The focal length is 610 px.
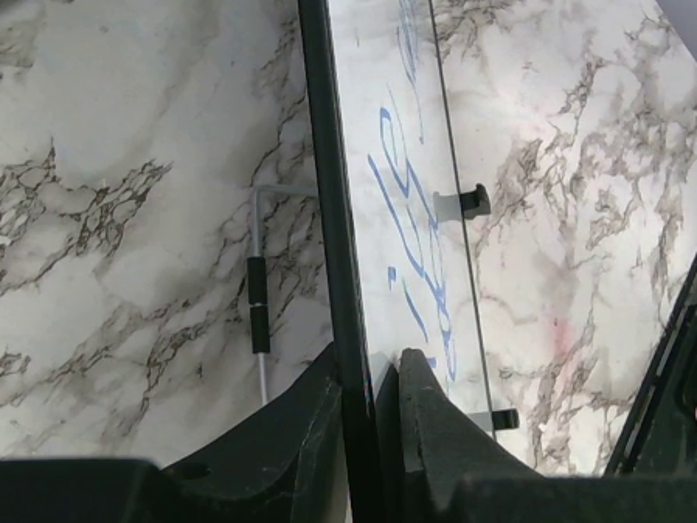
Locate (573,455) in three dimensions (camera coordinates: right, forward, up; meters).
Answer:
(0.171, 0.443, -0.147)

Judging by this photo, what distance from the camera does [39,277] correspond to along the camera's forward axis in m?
0.302

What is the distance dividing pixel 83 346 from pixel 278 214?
0.130 m

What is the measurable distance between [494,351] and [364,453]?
13.21 inches

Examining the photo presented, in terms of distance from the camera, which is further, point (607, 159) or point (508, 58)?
point (607, 159)

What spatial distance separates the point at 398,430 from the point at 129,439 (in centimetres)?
22.1

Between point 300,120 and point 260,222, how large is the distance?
0.076m

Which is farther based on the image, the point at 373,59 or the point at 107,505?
the point at 373,59

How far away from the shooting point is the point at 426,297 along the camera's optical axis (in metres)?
0.209

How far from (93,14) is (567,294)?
377mm

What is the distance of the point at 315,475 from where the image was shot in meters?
0.085

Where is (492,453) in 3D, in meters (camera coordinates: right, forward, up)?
(0.020, 0.082, -0.027)

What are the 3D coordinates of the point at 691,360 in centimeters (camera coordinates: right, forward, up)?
(31.6, 53.2, -9.1)

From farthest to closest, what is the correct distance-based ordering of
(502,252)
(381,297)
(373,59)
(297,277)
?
(502,252) > (297,277) > (373,59) > (381,297)

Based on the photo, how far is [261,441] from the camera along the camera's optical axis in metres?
0.088

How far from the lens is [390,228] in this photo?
16.2 cm

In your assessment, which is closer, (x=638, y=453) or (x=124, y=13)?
(x=124, y=13)

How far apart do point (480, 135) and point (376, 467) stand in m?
0.400

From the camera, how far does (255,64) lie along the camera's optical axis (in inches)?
15.25

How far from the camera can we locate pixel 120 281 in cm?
31.9

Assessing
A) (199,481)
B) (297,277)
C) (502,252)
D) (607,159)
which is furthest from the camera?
(607,159)

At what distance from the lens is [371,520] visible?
0.345ft

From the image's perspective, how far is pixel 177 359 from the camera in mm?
323
